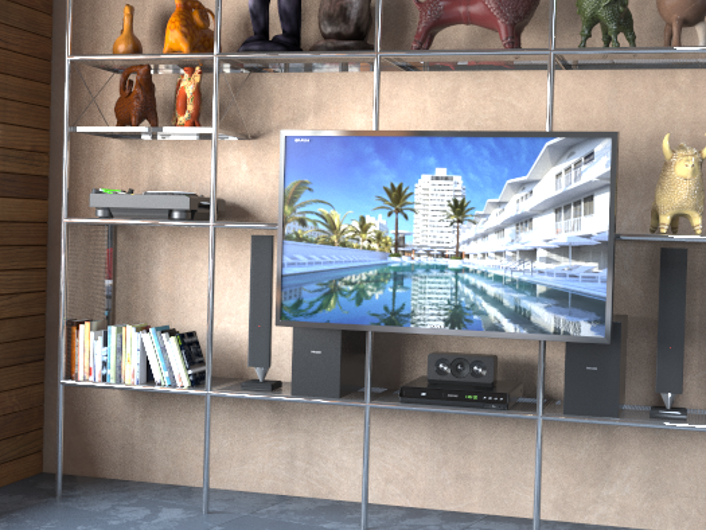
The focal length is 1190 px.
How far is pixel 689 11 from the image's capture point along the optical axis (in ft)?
11.9

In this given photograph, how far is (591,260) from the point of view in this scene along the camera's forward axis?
358 centimetres

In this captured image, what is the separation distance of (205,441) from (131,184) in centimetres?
108

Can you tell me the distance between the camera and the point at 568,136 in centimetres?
359

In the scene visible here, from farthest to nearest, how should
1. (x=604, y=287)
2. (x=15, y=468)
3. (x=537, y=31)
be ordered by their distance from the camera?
(x=15, y=468) → (x=537, y=31) → (x=604, y=287)

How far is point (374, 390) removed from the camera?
4183 mm

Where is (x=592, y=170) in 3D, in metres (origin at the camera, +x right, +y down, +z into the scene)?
(0.72, -0.28, 3.58)

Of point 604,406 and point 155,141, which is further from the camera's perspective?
point 155,141

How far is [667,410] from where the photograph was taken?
3.73m

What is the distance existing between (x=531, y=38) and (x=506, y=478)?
153 centimetres

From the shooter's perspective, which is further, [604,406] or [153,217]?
[153,217]

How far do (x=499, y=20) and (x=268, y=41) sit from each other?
2.65 feet

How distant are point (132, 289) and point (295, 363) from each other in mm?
886

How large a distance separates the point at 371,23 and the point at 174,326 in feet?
4.45

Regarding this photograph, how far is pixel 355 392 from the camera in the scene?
4308 mm

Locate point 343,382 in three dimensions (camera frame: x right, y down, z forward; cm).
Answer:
(-3, 39, 399)

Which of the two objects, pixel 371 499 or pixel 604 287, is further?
pixel 371 499

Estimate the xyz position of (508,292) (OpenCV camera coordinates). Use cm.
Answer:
(48, 8, 366)

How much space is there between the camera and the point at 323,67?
4.30m

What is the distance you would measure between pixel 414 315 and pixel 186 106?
1.18 meters

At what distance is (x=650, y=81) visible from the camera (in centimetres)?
400

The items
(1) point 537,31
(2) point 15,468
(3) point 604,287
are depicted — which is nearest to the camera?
(3) point 604,287

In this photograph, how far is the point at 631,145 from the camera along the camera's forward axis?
4.02m
